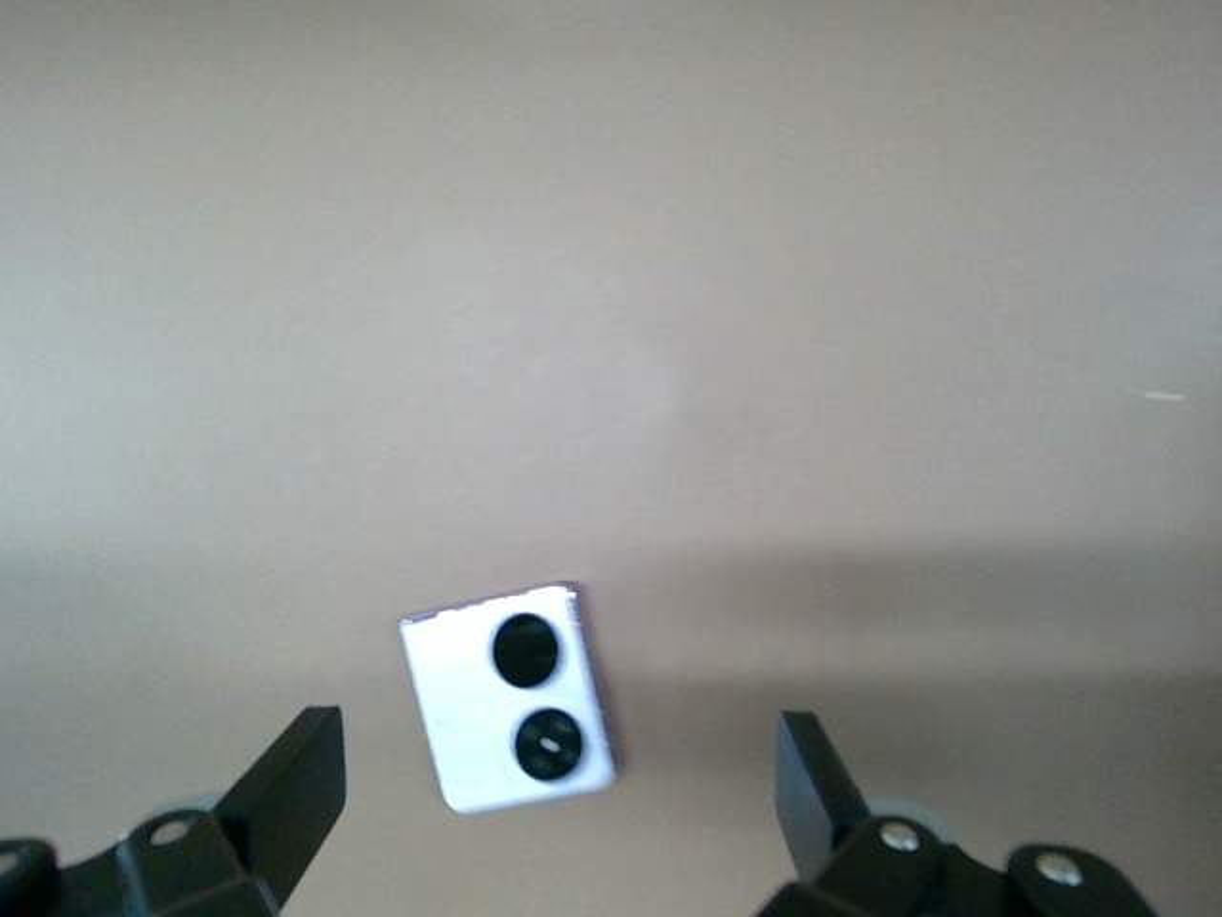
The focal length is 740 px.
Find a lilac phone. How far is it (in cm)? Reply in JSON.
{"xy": [508, 698], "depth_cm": 31.0}
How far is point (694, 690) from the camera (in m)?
0.312
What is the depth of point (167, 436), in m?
0.346
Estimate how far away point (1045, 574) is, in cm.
29.2
